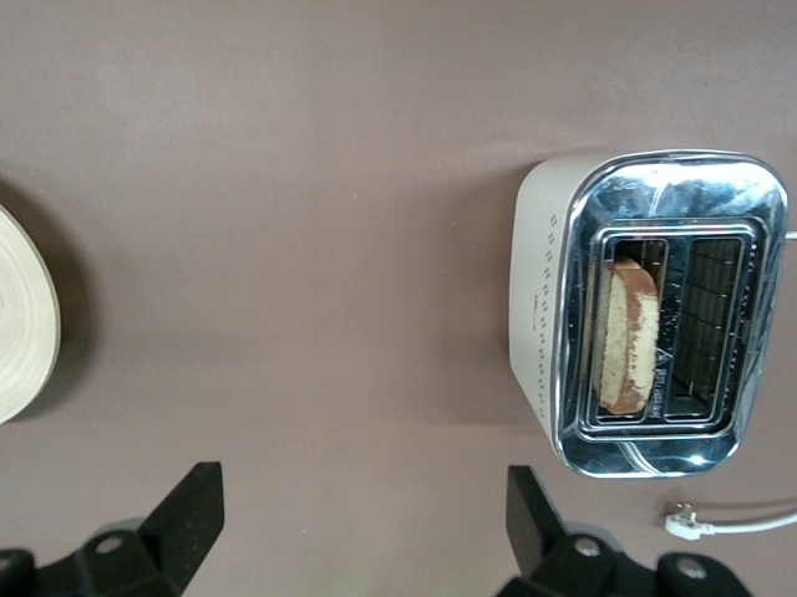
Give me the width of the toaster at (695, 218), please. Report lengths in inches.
About 8 inches.
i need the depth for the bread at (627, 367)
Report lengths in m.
About 0.32 meters.
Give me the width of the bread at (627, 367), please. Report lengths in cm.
About 3 centimeters.
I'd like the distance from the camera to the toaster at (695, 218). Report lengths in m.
About 0.32 meters.
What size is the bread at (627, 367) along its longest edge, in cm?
About 11 centimeters.
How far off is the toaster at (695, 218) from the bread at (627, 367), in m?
About 0.11 meters.
